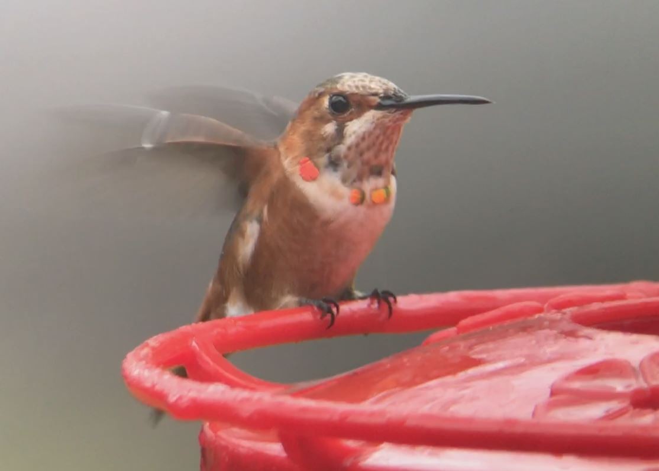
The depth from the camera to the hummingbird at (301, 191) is 16 centimetres.
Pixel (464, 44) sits 20 centimetres from the camera.
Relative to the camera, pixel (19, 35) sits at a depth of 19 centimetres.
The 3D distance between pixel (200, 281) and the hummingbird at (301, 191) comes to 4 centimetres.
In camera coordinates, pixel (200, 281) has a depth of 20 centimetres.
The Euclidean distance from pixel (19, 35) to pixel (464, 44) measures 8 centimetres.
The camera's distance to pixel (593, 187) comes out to 21 centimetres.
